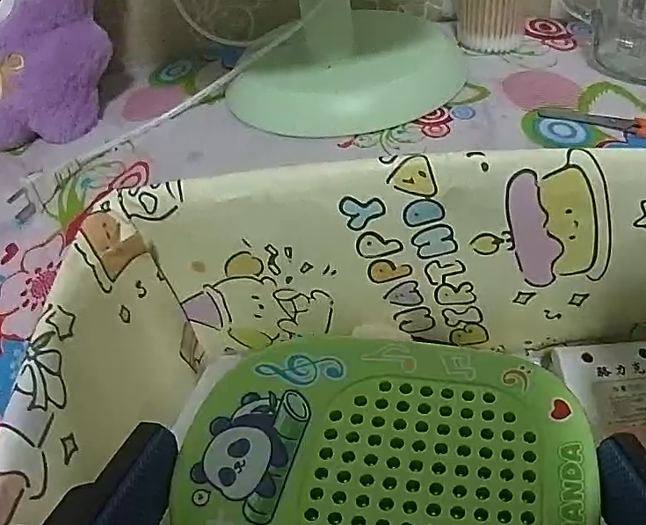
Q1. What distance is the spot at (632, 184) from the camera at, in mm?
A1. 131 millimetres.

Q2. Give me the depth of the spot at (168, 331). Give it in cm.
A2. 16.3 centimetres.

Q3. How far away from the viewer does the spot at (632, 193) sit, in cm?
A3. 13.2 centimetres.

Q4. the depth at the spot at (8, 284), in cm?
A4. 28.2 centimetres.

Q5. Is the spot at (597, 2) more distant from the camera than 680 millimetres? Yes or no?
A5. No.

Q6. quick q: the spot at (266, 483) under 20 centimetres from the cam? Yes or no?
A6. Yes.

